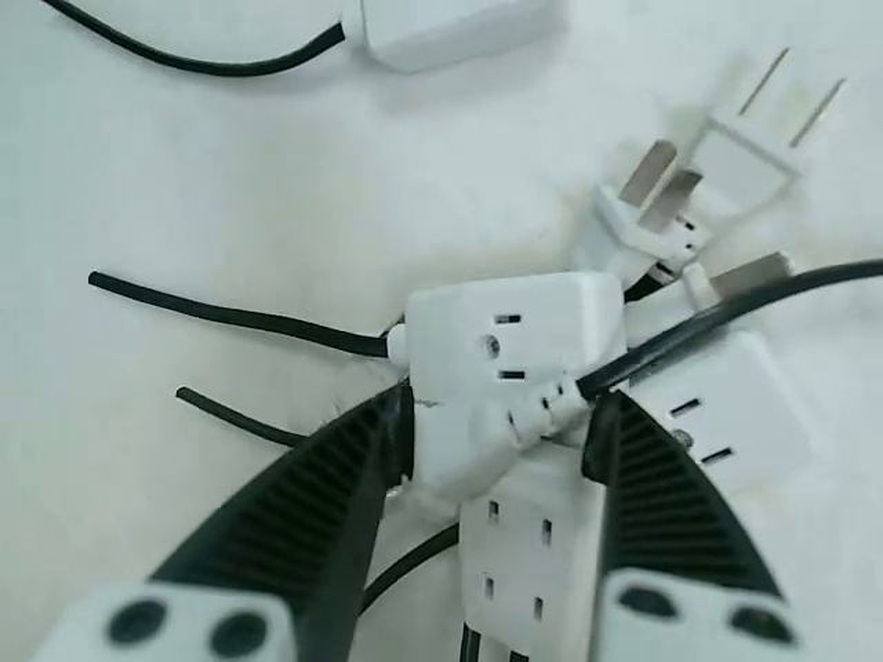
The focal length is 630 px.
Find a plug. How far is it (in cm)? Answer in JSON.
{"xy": [411, 35], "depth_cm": 15.3}
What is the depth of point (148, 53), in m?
0.198
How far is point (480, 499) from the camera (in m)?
0.147
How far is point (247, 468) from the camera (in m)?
0.212
